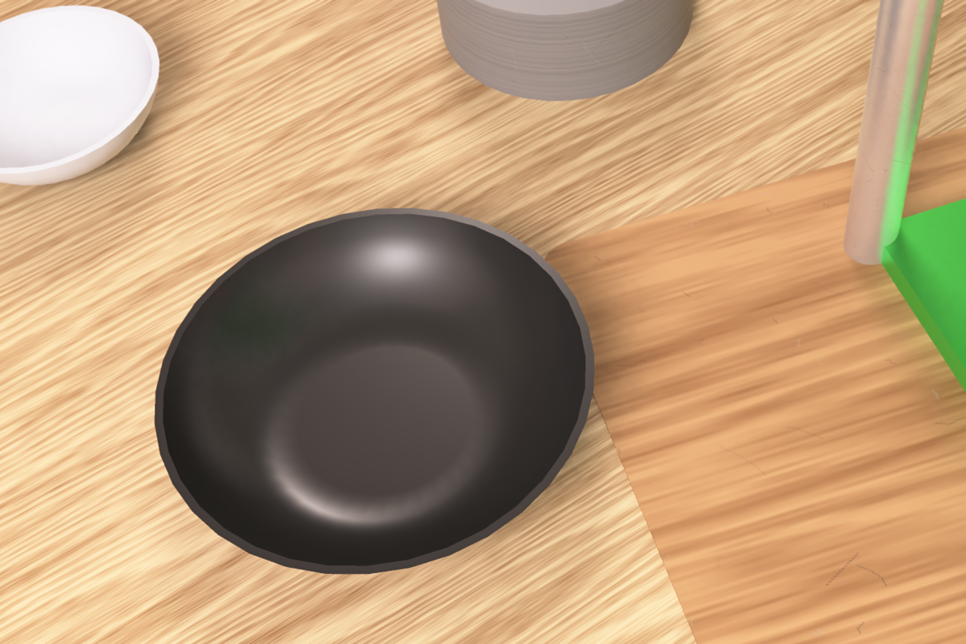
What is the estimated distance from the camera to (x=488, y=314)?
0.538 metres

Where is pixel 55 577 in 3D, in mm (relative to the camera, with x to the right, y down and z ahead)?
(-149, 89, 501)

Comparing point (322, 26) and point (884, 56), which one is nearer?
point (884, 56)

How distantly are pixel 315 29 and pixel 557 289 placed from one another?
0.216 meters

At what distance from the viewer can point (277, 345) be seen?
1.776 ft

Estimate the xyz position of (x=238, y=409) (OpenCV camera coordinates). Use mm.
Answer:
(-89, 32, 524)

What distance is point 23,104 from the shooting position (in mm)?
644

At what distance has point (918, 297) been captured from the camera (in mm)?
522

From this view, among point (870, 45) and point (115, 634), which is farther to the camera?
point (870, 45)

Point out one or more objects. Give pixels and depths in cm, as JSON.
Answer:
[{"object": "bowl", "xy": [374, 391], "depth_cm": 53.0}]

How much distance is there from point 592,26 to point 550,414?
0.175 m

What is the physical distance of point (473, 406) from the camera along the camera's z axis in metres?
0.522

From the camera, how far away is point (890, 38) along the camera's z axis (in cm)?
45.9

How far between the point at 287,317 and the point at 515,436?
0.335 ft

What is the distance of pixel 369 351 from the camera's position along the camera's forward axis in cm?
54.2

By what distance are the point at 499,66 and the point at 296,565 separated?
250 millimetres

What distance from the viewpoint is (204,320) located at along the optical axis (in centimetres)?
52.8

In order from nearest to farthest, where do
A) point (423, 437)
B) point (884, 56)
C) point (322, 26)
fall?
point (884, 56)
point (423, 437)
point (322, 26)
